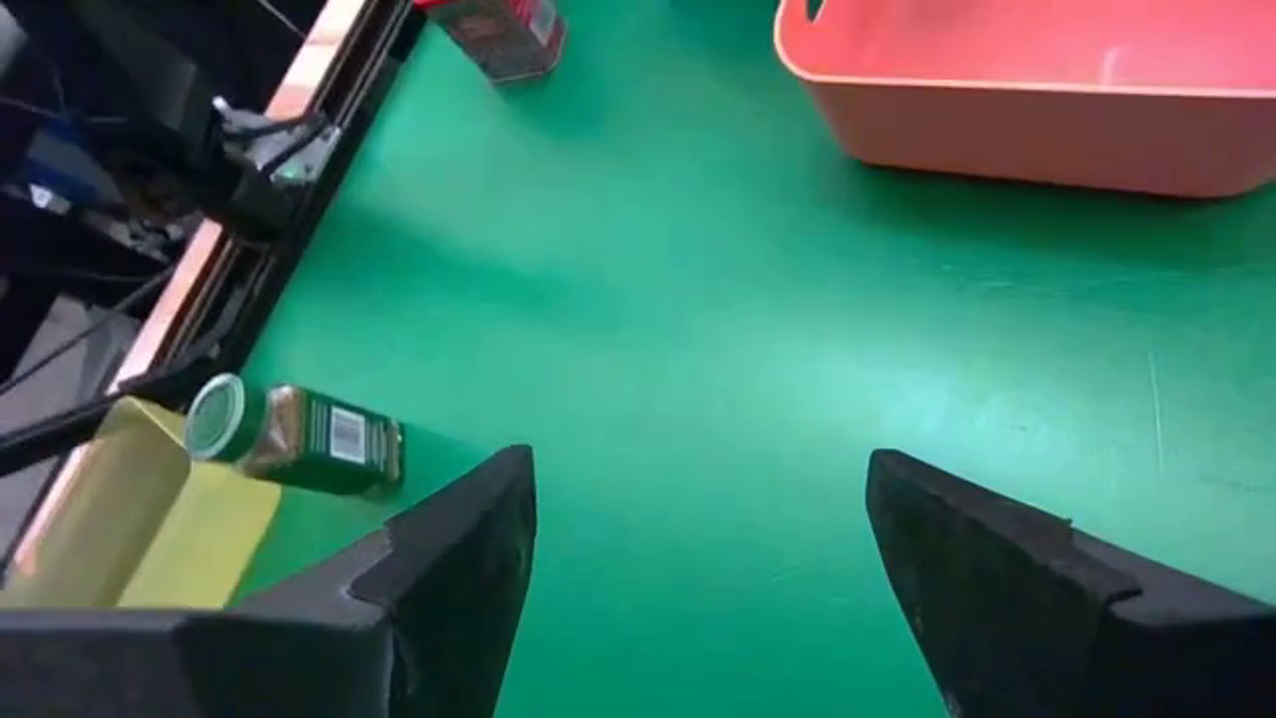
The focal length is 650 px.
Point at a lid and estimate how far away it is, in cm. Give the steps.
Position in the image: (228, 409)
Opposite edges: (205, 459), (244, 383)
Span in the image = sqrt((244 - 205)^2 + (459 - 383)^2) = 85 px
True span: about 4.0 cm
Distance from the camera = focal length * true span / span in the image = 650 * 4.0 / 85 = 30.6 cm
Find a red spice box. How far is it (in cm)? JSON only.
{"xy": [503, 42], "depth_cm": 44.8}
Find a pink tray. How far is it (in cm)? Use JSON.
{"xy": [1097, 92], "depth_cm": 21.0}
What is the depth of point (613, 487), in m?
0.329
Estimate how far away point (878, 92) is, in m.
0.254
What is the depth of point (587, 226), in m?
0.399
